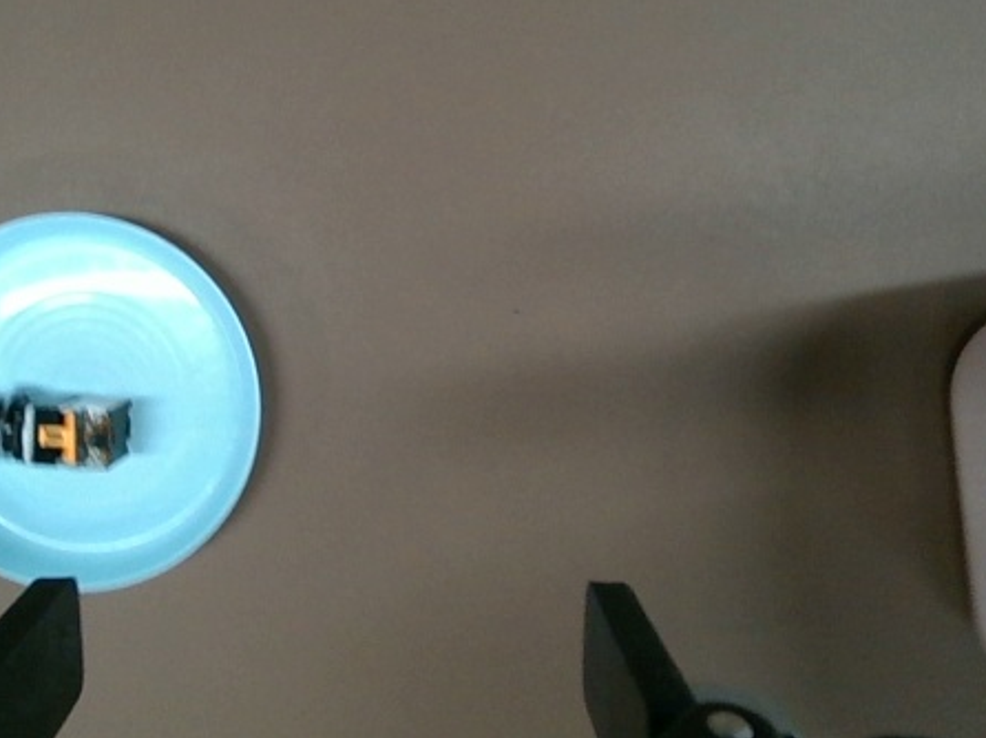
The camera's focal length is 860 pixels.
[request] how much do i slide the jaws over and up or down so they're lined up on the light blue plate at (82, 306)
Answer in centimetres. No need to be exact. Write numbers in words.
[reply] Fourteen centimetres left, then four centimetres up
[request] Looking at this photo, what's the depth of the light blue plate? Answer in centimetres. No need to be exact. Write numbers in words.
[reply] Forty-three centimetres
